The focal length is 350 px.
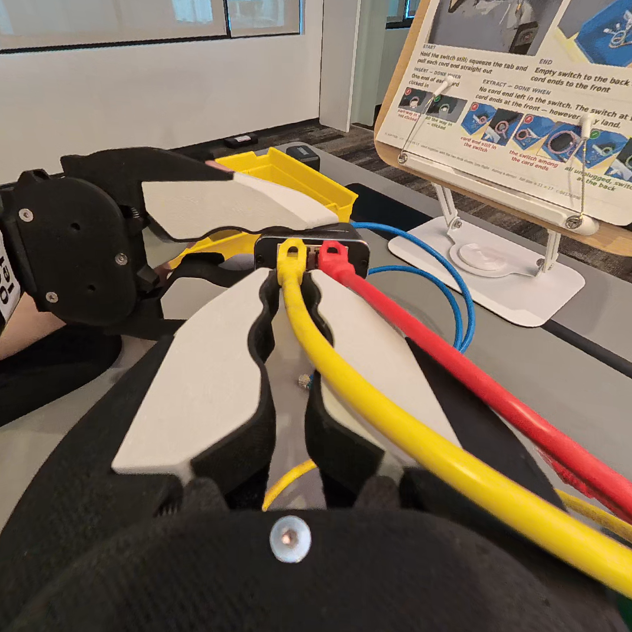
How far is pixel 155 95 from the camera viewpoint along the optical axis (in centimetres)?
242.0

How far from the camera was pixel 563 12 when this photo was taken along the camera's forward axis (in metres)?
0.308

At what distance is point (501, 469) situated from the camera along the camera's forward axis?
0.219 ft

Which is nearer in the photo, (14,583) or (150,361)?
(14,583)

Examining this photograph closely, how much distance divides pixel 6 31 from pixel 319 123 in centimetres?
251.9

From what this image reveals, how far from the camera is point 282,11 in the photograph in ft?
8.993

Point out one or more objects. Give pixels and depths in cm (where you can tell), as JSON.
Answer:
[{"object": "yellow cord", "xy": [371, 393]}, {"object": "instruction stand", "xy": [555, 60], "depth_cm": 31.8}, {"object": "yellow bin", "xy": [285, 172], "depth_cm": 52.9}, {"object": "red plug", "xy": [334, 258], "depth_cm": 14.2}]

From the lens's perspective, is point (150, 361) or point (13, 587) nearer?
point (13, 587)

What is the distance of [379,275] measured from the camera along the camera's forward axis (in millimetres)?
482

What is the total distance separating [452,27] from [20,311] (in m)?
0.508

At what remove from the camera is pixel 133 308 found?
17.3 cm

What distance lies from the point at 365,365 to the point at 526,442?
30.1 centimetres

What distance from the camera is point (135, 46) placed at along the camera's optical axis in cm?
219.1

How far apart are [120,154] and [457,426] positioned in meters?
0.161

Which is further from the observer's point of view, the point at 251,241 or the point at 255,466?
the point at 251,241

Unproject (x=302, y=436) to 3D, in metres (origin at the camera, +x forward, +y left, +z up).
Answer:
(0.312, 0.013, -0.104)

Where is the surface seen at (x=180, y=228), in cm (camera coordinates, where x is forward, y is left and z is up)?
(15.8, 6.4, 4.1)

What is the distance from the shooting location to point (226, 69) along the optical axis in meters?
2.648
